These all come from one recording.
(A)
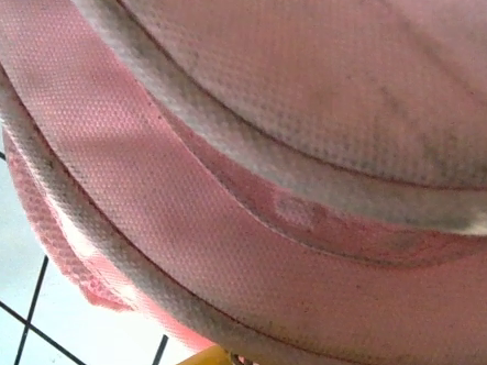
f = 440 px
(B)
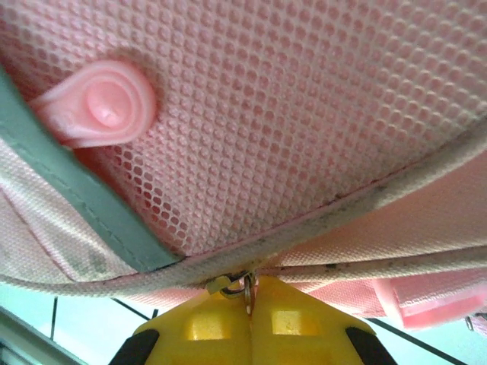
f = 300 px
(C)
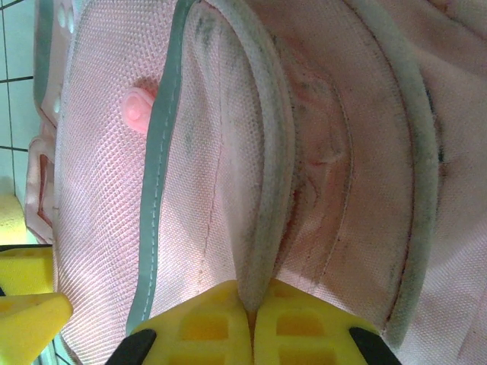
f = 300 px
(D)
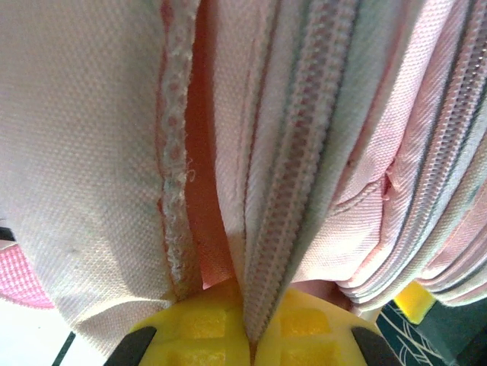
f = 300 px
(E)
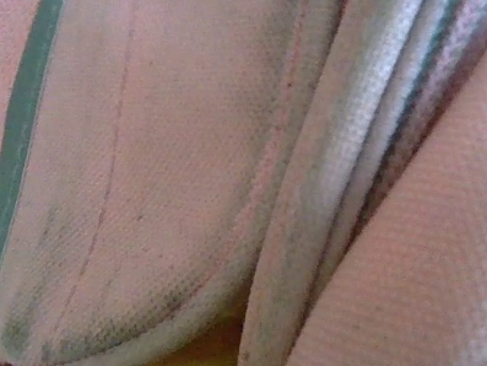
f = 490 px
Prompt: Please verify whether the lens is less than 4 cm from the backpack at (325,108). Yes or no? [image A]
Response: No

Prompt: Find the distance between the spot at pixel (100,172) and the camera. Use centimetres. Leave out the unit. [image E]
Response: 9.2

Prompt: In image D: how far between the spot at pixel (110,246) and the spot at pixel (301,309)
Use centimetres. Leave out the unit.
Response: 5.4

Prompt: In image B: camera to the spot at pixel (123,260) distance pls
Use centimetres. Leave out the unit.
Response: 7.8

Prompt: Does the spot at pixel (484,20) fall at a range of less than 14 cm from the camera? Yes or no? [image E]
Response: Yes

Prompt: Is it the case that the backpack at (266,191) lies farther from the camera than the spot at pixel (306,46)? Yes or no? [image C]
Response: No

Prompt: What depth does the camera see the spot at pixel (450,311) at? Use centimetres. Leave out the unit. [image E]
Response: 5.3

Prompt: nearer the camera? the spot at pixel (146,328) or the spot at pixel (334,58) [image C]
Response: spot at pixel (146,328)

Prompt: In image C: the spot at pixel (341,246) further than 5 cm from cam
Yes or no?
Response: Yes

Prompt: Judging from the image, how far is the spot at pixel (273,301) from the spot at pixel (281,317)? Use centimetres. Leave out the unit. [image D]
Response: 0.4

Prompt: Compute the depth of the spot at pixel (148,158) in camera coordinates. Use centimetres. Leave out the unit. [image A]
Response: 7.2

